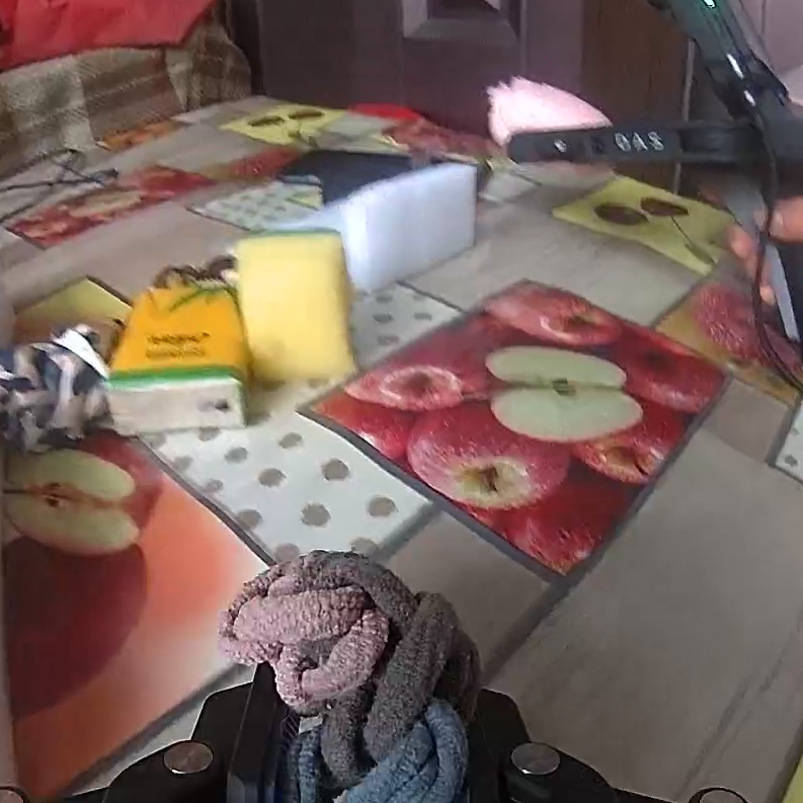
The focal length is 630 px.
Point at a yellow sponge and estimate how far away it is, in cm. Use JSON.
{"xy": [294, 304], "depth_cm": 22.9}
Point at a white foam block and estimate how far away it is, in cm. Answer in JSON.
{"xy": [415, 223], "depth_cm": 29.6}
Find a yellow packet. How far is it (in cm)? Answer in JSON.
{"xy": [182, 339], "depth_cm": 22.9}
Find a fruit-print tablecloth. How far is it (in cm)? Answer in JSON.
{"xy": [567, 562], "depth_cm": 18.4}
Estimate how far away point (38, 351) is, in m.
0.212
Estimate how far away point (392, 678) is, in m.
0.076
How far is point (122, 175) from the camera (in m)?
0.508
